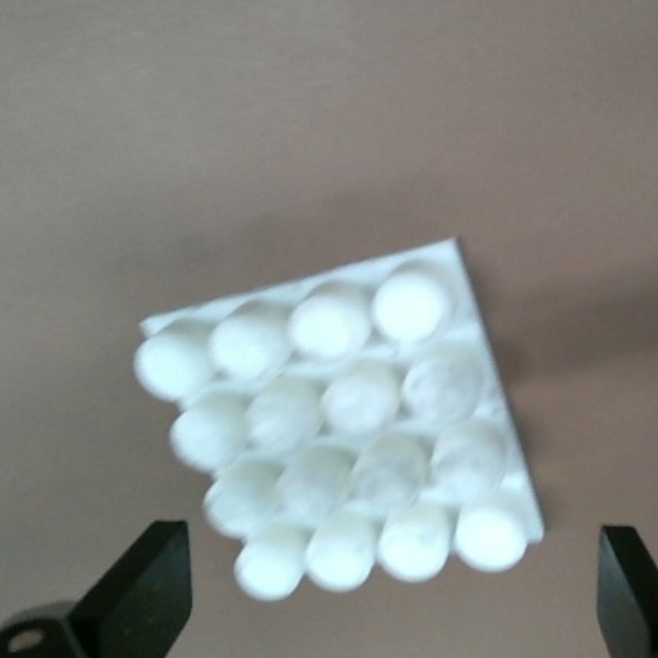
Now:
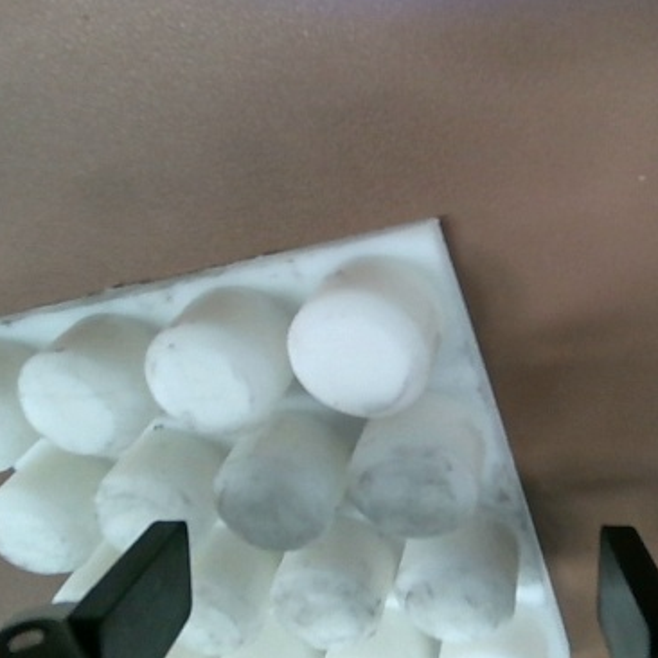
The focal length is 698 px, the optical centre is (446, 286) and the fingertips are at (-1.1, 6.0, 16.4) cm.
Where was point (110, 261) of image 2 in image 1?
[261, 269]
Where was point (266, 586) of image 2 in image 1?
[351, 467]
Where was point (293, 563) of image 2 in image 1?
[368, 449]
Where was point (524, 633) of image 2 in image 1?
[512, 501]
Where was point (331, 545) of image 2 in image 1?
[390, 441]
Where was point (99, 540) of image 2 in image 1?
[248, 441]
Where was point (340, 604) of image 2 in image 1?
[397, 476]
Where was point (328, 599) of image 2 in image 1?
[389, 472]
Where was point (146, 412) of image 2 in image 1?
[287, 352]
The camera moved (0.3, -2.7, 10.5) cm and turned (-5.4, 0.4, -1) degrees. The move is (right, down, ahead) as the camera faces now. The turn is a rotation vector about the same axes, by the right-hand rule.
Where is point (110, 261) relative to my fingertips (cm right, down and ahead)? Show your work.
Same point in image 1: (261, 269)
Lens distortion: small
With the camera's turn undone = (261, 269) rotated by (5.4, -0.4, 1) degrees = (255, 199)
Parallax in x = 255 - 110 = 145 px
Pixels from centre = 255 - 446 = -191 px
Depth = (focal length × move right - pixels from centre × move ahead) / parallax = (698 × 0.3 - (-191) × 10.5) / 145 = (209.4 - (-2005.5)) / 145 = 2214.9 / 145 = 15.3 cm
Right of the camera = (x - centre x) × depth / focal length = (110 - 446) × 15.3 / 698 = -7.4 cm
Down from the camera = (y - centre y) × depth / focal length = (261 - 286) × 15.3 / 698 = -0.5 cm
Offset = (right, down, depth) - fingertips = (-7.4, -0.5, 15.3) - (-1.1, 6.0, 16.4) = (-6.3, -6.5, -1.1) cm
Is that point where the fingertips would close? no
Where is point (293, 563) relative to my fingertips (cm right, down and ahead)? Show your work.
Same point in image 1: (368, 449)
Lens distortion: small
With the camera's turn undone = (368, 449) rotated by (5.4, -0.4, 1) degrees = (362, 380)
Parallax in y = 380 - 563 = -183 px
Pixels from centre = 380 - 286 = 94 px
Depth = (focal length × move down - pixels from centre × move ahead) / parallax = (698 × (-2.7) - 94 × 10.5) / (-183) = (-1884.6 - 987) / (-183) = -2871.6 / (-183) = 15.7 cm
Right of the camera = (x - centre x) × depth / focal length = (293 - 446) × 15.7 / 698 = -3.4 cm
Down from the camera = (y - centre y) × depth / focal length = (563 - 286) × 15.7 / 698 = 6.2 cm
Offset = (right, down, depth) - fingertips = (-3.4, 6.2, 15.7) - (-1.1, 6.0, 16.4) = (-2.3, 0.2, -0.7) cm
Is that point where the fingertips would close? maybe
